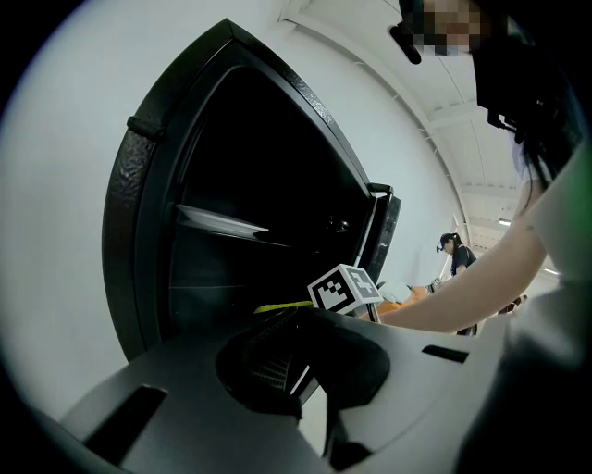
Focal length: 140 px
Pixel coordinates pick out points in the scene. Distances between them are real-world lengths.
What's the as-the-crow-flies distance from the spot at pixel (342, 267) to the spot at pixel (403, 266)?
179.4 centimeters
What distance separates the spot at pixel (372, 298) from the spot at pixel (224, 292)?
42.9 centimeters
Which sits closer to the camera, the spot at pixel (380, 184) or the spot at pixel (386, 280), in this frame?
The spot at pixel (380, 184)
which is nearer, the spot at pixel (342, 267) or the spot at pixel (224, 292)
The spot at pixel (342, 267)
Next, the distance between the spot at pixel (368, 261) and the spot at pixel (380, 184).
17.3 centimeters
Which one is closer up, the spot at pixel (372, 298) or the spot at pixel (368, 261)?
The spot at pixel (372, 298)
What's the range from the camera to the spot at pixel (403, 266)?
144.7 centimeters
